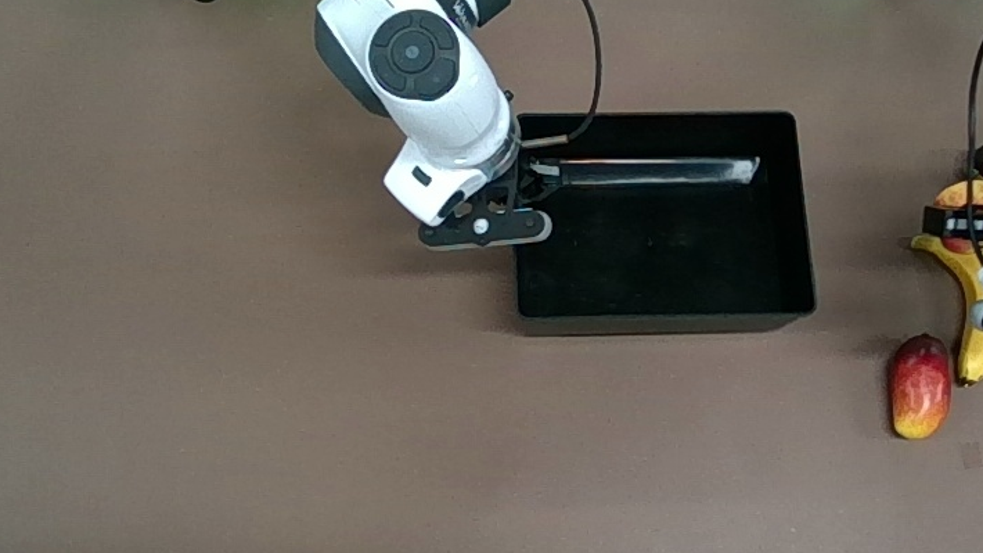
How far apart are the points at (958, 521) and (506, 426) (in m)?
0.53
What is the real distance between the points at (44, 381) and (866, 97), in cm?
108.9
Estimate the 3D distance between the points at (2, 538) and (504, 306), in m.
0.62
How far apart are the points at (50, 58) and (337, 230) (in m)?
0.47
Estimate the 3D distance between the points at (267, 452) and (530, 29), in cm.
64.2
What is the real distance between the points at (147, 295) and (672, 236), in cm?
64.5
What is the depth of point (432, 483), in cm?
103.7
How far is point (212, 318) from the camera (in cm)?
109.8
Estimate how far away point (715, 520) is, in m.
1.02
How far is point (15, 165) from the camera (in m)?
1.16
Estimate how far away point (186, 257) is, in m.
1.12
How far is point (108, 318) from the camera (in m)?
1.10
